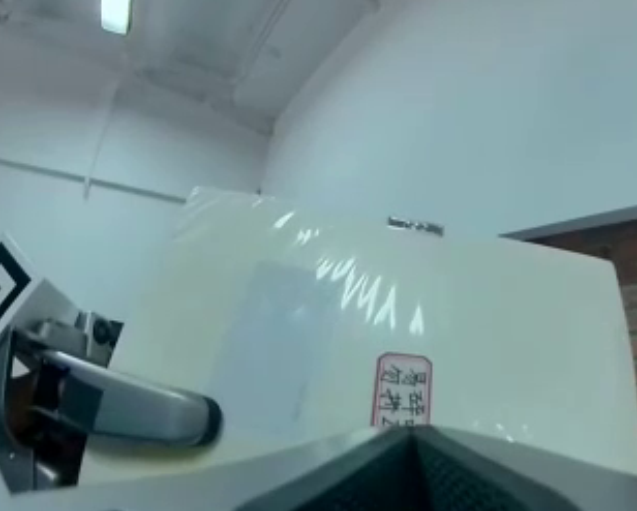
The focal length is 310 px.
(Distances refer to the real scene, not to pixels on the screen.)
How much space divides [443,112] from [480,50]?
0.829ft

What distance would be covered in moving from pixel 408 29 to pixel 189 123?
2298 millimetres

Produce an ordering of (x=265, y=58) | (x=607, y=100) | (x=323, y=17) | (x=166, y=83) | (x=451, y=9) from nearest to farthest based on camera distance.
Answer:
(x=607, y=100), (x=451, y=9), (x=323, y=17), (x=265, y=58), (x=166, y=83)

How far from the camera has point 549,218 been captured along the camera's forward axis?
22.44 inches

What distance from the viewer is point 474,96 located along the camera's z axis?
84.6 cm

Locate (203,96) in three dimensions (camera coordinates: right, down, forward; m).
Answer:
(-1.167, -1.521, 2.966)

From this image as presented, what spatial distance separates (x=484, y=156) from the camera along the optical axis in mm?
772

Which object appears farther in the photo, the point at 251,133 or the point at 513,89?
the point at 251,133

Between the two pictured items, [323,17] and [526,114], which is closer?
[526,114]

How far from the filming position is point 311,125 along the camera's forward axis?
2170 millimetres

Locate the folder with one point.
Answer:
[422, 336]

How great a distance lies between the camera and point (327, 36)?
6.851ft

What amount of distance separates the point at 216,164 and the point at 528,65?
9.149 feet

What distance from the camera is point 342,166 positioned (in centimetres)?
158.0

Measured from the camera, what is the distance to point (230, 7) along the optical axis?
2043mm

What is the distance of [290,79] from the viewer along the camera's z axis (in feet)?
8.526

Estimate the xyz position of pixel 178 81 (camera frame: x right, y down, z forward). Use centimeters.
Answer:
(-138.5, -161.4, 283.6)

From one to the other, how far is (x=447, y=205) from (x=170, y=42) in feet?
9.180
